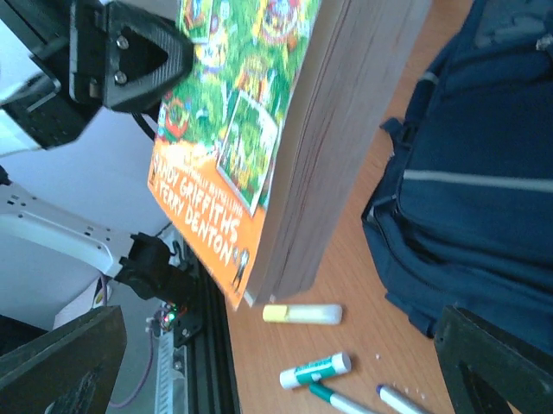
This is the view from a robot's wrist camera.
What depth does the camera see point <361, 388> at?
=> Maybe 337 millimeters.
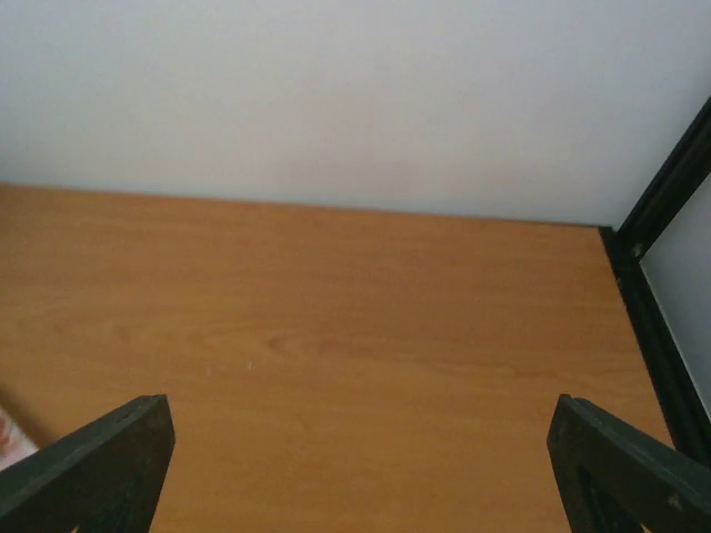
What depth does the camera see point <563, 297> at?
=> Maybe 437 millimeters.
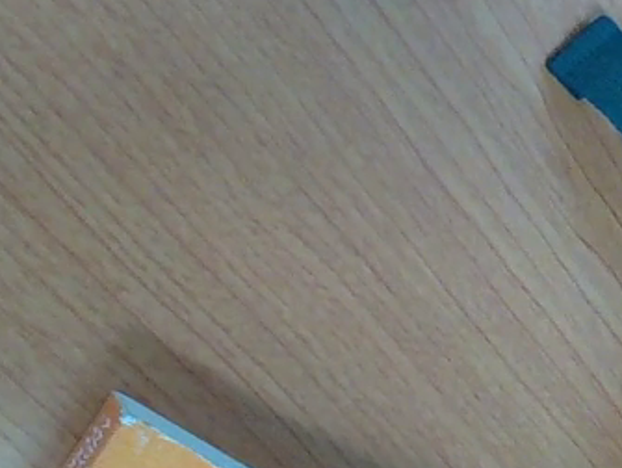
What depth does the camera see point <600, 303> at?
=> Maybe 229 millimeters.
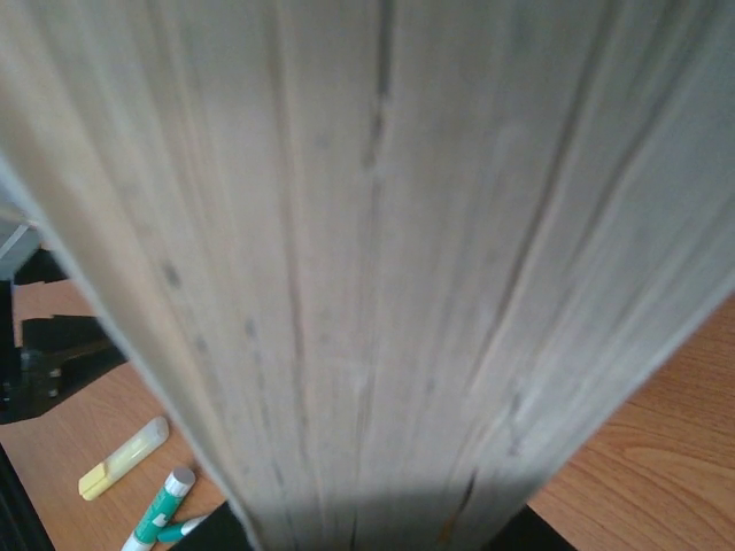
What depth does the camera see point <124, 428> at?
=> Maybe 430 millimeters.
